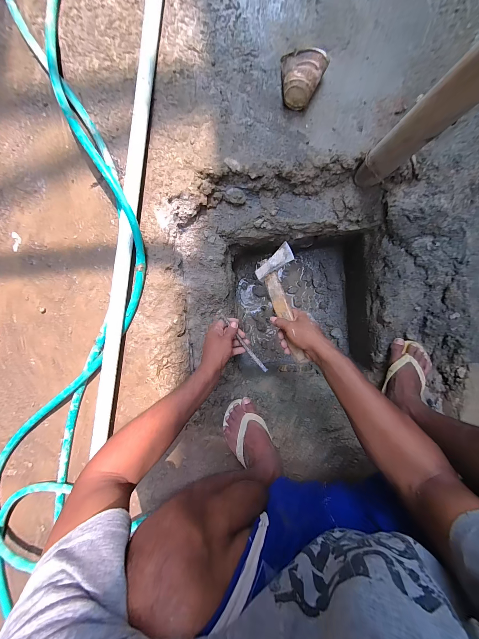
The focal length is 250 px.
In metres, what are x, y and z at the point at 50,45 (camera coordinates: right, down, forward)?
(-0.412, -0.597, 0.537)

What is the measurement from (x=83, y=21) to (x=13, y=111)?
0.259 m

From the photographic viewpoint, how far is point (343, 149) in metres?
0.559

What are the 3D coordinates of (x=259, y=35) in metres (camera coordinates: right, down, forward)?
(0.043, -0.628, 0.545)

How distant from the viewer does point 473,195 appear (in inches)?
21.56

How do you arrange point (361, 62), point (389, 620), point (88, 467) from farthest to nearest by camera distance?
point (361, 62), point (88, 467), point (389, 620)

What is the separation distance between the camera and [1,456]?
0.611 meters

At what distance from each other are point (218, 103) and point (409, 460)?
778 millimetres

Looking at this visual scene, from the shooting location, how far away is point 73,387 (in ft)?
1.933

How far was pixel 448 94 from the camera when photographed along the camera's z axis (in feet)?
1.171

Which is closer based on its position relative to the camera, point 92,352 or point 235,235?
point 92,352

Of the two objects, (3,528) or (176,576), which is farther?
(3,528)

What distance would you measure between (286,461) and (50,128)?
99.2 centimetres

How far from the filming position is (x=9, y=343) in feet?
2.030

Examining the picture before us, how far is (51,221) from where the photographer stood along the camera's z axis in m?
0.602

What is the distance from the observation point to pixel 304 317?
1.632 feet

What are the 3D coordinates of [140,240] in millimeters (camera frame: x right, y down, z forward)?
(-226, -181, 560)

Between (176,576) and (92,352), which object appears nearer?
(176,576)

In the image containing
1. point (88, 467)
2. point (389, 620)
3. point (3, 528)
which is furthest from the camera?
point (3, 528)

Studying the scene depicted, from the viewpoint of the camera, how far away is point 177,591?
19.1cm

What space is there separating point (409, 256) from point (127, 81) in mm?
792

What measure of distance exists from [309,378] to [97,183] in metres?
0.762

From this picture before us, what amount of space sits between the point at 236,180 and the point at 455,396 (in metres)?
0.761
